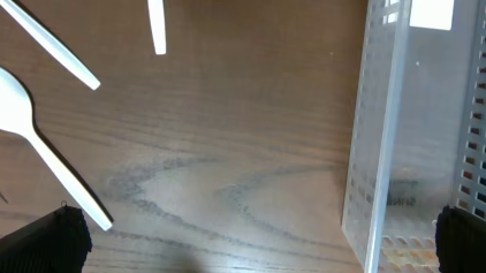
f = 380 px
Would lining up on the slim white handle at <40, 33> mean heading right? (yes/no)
No
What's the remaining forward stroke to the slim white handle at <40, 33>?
21.7 cm
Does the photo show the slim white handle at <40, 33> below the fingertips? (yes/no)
No
